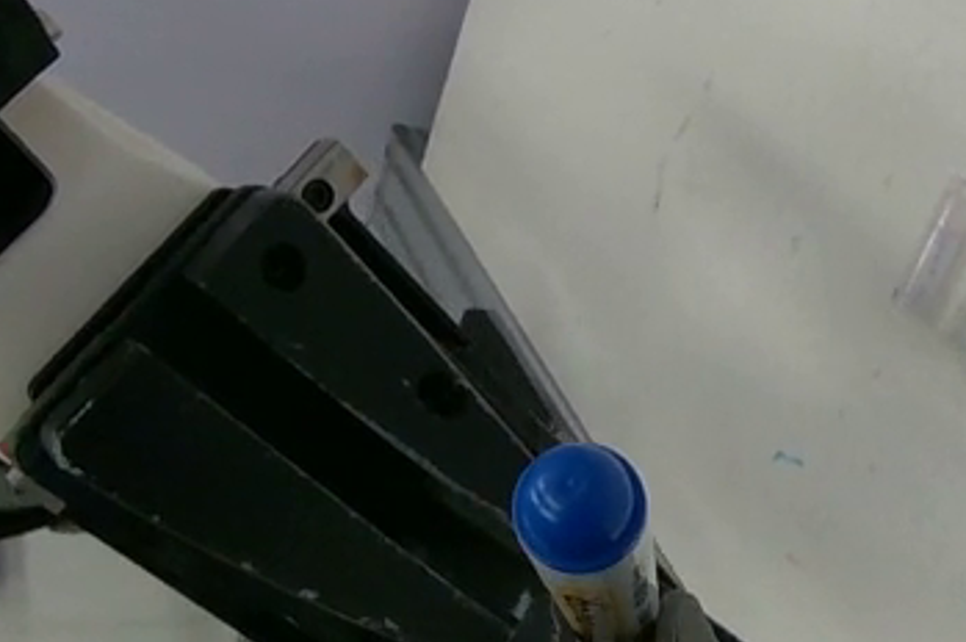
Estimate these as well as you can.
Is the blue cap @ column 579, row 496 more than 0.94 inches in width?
No.

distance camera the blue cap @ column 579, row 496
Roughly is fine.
4 inches.

